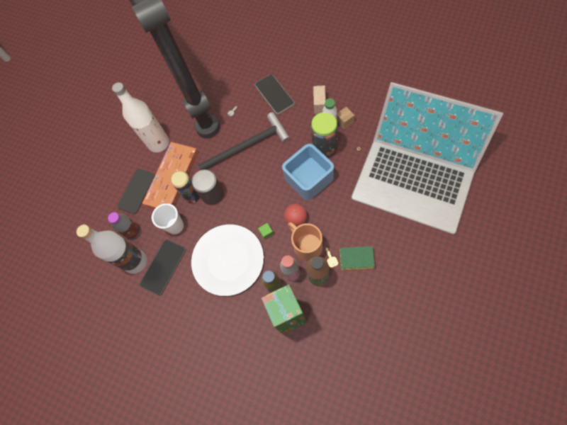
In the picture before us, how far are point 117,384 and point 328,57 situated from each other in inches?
48.60

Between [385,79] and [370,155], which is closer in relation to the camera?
[370,155]

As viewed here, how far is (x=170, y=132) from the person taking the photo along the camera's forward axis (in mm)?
1479

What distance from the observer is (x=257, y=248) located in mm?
1287

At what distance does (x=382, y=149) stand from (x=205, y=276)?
0.669 m

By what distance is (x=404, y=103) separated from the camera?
1.272 metres

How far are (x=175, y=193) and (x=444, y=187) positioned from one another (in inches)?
32.31

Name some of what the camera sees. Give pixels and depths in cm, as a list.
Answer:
- can (184, 187): 126.5 cm
- bottle (271, 281): 114.1 cm
- bin (308, 171): 137.2 cm
- phone (136, 191): 140.3 cm

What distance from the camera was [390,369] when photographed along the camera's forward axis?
1148mm

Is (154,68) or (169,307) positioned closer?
(169,307)

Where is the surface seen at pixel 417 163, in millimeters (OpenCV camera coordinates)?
(413, -151, 1335)

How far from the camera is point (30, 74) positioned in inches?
64.27

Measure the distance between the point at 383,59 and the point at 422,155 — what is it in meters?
0.396

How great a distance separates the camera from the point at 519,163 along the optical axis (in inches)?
51.76

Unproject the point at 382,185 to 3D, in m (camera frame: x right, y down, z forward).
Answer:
(0.301, -0.083, 1.321)

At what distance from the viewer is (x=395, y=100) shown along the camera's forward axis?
1279 mm

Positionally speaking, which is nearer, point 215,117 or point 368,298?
point 368,298

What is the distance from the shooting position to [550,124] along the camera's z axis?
1.350 meters
